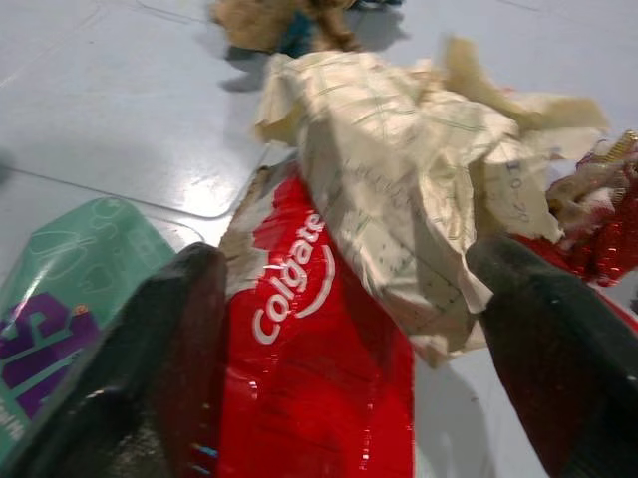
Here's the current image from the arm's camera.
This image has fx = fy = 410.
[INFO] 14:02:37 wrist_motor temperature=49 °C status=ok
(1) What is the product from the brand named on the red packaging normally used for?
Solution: Cleaning teeth
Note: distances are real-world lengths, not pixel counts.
(2) How distant is the spot at (299,116) from the spot at (39,81)? Roughly is fine.
Solution: ~12 centimeters.
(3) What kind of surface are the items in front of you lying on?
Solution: They are lying on a smooth, pale grey surface with visible seams.
(4) Estimate the camera's range to the crumpled sheet at pixel (419,189). Roughly is fine.
Solution: ~9 centimeters.
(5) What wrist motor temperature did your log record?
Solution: 49 °C
(6) How far is the red Colgate box at pixel (319,328) away from the shiny green plastic wrapper at pixel (59,290)? Roughly is fine.
Solution: ~7 centimeters.
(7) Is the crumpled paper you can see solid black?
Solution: No, it's cream-coloured.
